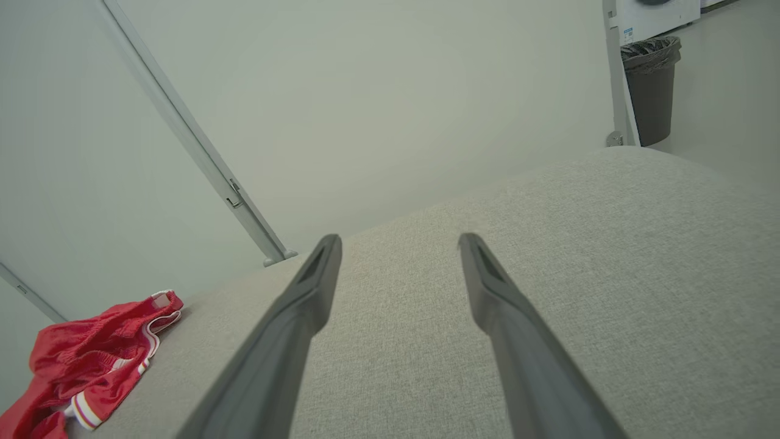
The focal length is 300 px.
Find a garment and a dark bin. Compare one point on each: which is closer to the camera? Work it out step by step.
Garment: pixel (90, 355), depth ≈ 37.3 cm
Dark bin: pixel (651, 55), depth ≈ 87.3 cm
Compare the depths: 37.3 < 87.3
Answer: garment
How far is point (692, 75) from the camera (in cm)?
137.2
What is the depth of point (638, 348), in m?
0.18
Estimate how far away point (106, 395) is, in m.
0.35
